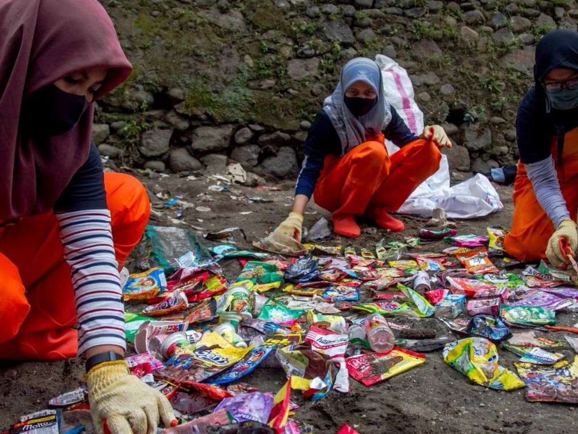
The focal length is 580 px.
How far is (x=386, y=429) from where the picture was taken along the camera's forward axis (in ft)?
4.78

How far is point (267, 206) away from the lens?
4.22 meters

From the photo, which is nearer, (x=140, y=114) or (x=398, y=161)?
(x=398, y=161)

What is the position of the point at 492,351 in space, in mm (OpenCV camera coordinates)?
(636, 421, 1784)

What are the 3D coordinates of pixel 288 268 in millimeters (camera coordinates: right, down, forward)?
(-1, 240, 2716)

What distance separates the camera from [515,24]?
18.4 ft

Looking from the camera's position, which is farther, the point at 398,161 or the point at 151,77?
the point at 151,77

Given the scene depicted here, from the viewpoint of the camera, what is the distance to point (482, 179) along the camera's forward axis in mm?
4227

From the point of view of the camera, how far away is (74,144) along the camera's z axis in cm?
158

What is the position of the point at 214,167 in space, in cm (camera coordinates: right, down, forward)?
(-65, -43, 502)

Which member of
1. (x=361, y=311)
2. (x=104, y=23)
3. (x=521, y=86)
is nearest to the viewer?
(x=104, y=23)

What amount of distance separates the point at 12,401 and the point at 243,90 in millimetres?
3758

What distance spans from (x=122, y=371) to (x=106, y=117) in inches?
153

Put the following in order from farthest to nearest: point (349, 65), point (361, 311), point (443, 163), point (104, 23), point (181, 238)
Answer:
point (443, 163) > point (349, 65) > point (181, 238) > point (361, 311) > point (104, 23)

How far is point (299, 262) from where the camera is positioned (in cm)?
277

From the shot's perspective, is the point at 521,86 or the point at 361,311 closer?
the point at 361,311

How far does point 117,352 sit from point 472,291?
153 cm

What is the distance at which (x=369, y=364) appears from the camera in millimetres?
1760

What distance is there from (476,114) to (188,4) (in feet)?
9.31

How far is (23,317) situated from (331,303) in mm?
1198

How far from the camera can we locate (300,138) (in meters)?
5.16

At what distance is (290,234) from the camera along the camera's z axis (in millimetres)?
3146

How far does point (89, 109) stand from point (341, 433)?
107 cm
